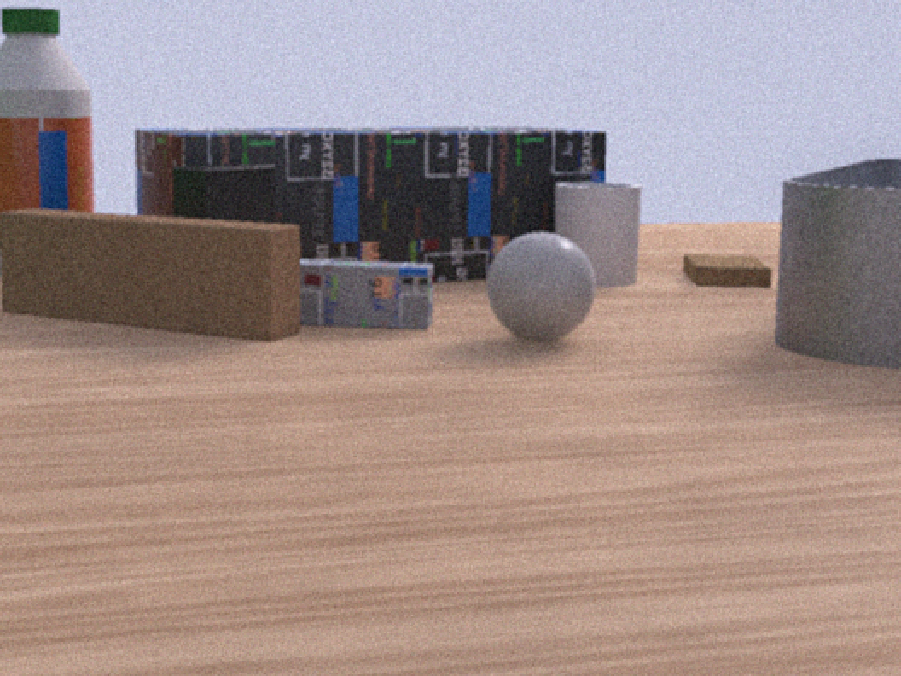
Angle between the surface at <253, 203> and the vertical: 0°
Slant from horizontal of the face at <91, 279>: 90°
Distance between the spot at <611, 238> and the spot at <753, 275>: 3 inches
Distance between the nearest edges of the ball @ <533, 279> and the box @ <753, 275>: 6 inches
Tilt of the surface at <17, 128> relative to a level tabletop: 90°
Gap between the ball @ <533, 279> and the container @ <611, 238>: 5 inches
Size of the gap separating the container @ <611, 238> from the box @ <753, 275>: 1 inch
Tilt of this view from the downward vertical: 79°
